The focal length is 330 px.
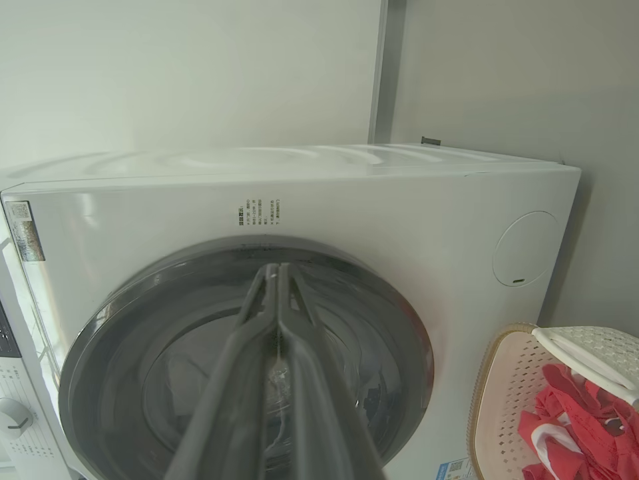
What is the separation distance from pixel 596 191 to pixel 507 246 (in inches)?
5.85

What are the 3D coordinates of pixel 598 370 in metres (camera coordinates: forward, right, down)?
(0.332, 0.281, 0.131)

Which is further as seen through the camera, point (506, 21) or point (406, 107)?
point (406, 107)

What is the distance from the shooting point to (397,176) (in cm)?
40.6

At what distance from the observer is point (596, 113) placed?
1.576ft

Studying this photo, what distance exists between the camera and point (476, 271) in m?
0.473

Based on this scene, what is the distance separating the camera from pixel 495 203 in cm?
44.9

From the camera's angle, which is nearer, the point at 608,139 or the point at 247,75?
the point at 608,139

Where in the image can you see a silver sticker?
(25, 231)

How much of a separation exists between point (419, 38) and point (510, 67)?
36.5cm

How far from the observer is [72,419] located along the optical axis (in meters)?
0.358

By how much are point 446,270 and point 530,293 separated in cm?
15.3

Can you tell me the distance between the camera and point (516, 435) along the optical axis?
1.626 ft

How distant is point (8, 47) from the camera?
0.711 m

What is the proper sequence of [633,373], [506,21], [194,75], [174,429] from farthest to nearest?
[194,75] → [506,21] → [174,429] → [633,373]

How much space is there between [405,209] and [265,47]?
67.8cm

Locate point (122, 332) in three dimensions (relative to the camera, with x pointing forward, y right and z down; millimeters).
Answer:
(358, -231, 108)

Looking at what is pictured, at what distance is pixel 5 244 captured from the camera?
344mm
